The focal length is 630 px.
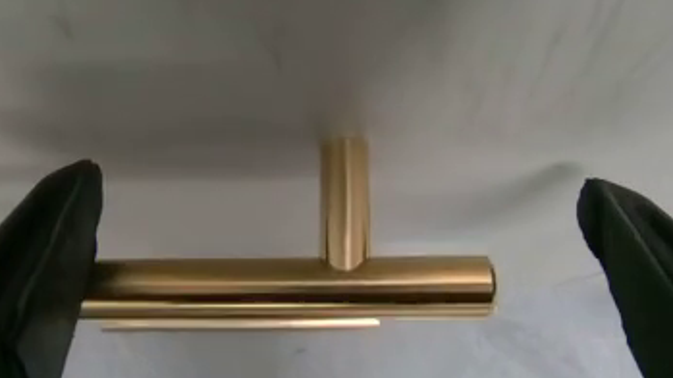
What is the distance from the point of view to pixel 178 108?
0.406 ft

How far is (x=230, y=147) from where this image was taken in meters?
0.14

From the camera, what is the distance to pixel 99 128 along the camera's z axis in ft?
0.43

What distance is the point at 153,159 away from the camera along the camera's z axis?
148mm

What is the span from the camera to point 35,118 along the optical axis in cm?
12.6

